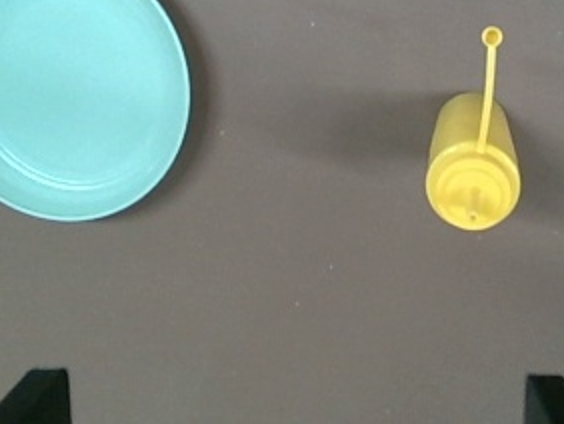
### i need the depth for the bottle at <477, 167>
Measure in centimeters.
37.2 cm

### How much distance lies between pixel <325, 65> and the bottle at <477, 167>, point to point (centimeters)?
18.6 cm

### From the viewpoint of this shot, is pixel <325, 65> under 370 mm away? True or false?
False

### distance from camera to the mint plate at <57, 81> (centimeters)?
57.1 cm

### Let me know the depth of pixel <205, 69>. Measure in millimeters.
548 mm

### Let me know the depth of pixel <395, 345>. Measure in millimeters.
582 mm

